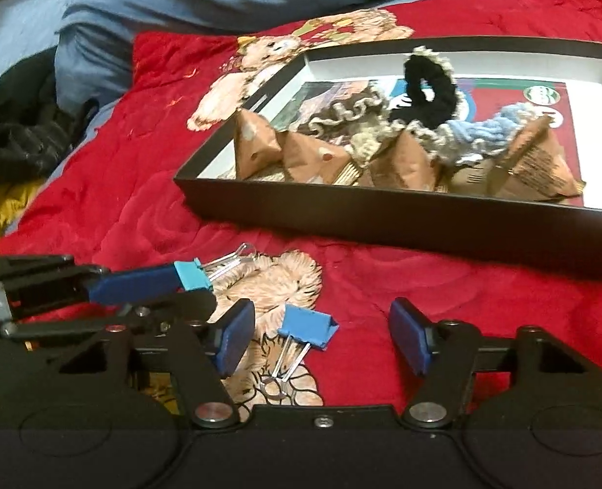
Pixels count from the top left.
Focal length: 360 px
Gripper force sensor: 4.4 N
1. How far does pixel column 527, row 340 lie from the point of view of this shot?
~7.7 cm
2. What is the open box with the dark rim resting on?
A red blanket
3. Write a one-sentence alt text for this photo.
A robot gripper reaches over a red blanket with binder clips on it, near an open box holding scrunchies and brown packets.
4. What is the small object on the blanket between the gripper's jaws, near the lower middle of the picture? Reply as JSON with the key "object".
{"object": "blue binder clip"}
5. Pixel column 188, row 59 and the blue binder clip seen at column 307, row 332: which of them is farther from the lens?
pixel column 188, row 59
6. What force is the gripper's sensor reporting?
4.4 N
